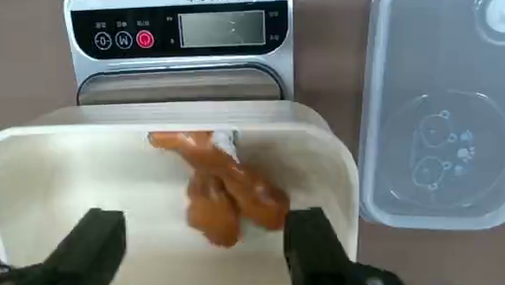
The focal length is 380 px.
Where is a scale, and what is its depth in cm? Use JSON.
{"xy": [184, 37], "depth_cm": 24.1}
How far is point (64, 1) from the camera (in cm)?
25.9
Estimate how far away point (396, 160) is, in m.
0.270
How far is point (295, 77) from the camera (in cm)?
26.0
